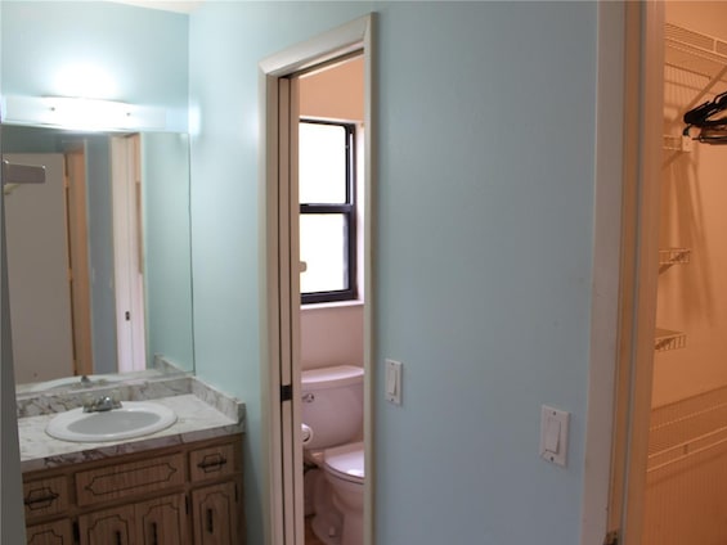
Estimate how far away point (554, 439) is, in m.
1.288
